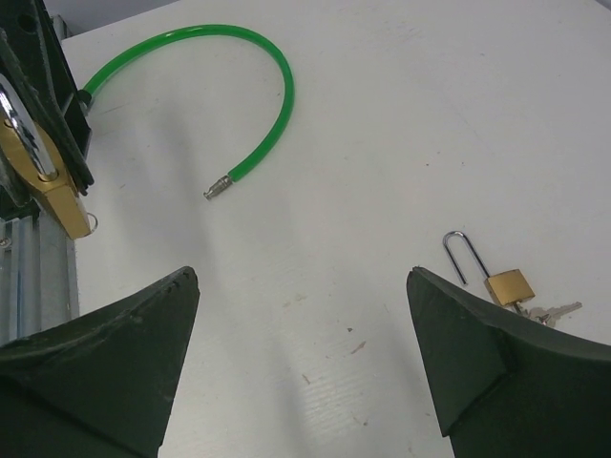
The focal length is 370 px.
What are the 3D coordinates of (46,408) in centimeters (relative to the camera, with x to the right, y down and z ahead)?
(-4.5, 3.0, 6.3)

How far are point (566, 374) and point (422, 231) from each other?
0.30 meters

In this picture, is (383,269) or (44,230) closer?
(383,269)

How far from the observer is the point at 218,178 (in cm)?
41.2

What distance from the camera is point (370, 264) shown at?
342 millimetres

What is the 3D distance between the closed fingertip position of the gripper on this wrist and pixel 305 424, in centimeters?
19.0

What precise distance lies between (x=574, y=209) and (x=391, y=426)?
25.9cm

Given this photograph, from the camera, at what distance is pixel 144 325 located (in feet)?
0.33

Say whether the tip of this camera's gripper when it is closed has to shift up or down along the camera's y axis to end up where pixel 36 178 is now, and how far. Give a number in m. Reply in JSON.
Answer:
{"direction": "up", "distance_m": 0.038}

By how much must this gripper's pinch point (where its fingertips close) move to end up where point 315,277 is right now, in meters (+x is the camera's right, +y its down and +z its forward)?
(0.009, 0.024, 0.193)

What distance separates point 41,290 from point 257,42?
15.93 inches

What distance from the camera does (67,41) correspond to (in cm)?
58.3

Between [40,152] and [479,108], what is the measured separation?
41.8 cm

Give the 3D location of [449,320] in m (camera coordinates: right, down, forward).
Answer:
(0.041, 0.026, 0.107)

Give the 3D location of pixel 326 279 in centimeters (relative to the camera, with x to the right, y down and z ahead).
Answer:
(1.8, 4.3, 34.1)

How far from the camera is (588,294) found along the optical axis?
0.31 meters

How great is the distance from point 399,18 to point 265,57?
0.19 metres

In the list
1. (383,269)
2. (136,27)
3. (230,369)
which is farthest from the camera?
(136,27)

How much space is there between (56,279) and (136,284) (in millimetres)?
93

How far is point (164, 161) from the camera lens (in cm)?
43.4

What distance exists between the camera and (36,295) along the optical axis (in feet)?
1.23

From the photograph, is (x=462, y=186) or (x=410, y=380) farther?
(x=462, y=186)

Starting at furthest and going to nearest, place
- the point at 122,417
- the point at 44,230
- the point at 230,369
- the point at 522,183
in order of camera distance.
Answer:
the point at 44,230, the point at 522,183, the point at 230,369, the point at 122,417

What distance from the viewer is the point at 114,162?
0.44m

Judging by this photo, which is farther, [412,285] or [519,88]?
[519,88]

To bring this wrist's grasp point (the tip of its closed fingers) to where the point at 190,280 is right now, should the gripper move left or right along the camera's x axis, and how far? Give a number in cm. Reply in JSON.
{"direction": "left", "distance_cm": 4.2}

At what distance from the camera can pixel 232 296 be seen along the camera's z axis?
34.4 centimetres
